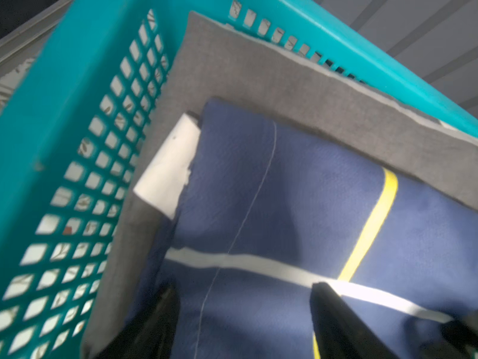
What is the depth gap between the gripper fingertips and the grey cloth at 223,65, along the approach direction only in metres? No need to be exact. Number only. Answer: 0.05
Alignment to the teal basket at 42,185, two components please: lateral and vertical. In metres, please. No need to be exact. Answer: 0.07 to the left, then 0.05 up
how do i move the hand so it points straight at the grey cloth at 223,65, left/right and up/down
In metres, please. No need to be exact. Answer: 0.01 to the left, then 0.09 up
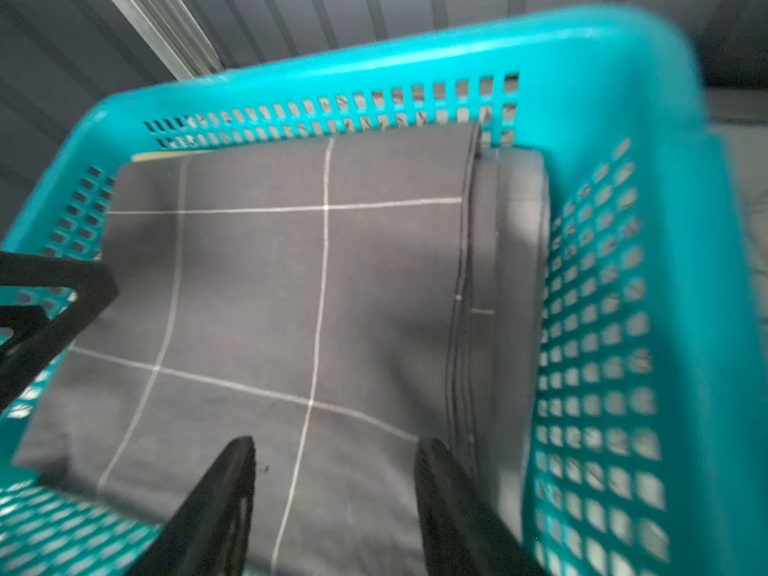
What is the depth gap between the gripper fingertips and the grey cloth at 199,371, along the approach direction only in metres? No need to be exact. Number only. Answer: 0.07
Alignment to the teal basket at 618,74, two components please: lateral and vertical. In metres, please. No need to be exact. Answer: 0.10 to the right, then 0.09 up
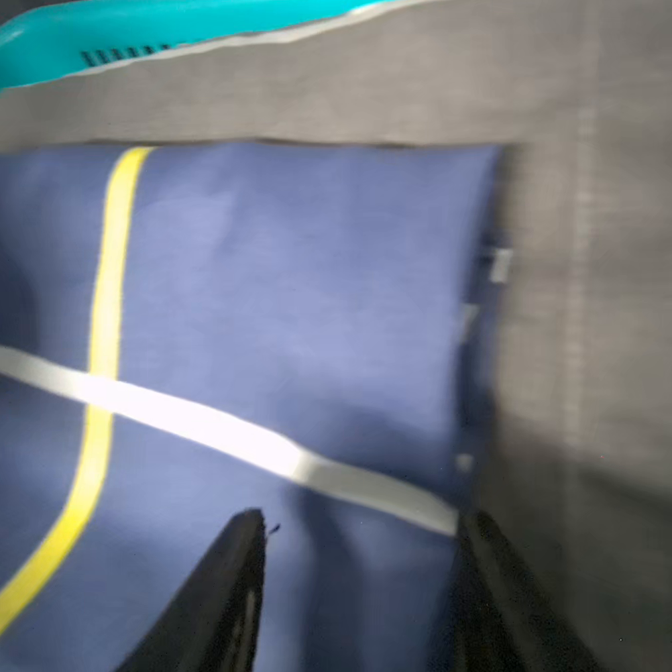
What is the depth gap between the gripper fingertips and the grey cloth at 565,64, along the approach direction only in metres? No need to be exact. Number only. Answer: 0.06
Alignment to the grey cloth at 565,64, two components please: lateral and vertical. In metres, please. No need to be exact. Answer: 0.05 to the right, then 0.08 up
